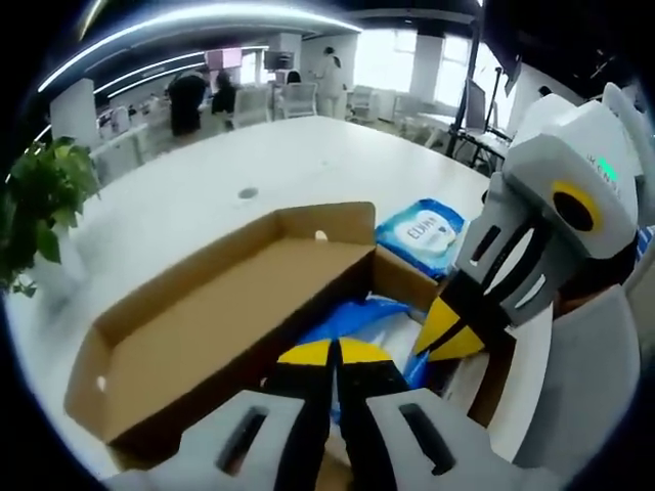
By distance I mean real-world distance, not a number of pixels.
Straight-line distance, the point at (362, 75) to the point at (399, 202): 542.6 centimeters.
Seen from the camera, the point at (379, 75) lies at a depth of 385.0 centimeters.
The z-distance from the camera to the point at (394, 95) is 389.8 centimeters.
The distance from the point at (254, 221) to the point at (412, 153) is 60.8 centimeters.
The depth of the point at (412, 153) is 66.0 centimeters.
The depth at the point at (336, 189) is 42.4 centimeters.
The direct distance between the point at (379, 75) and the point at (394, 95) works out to 68.8 centimeters.
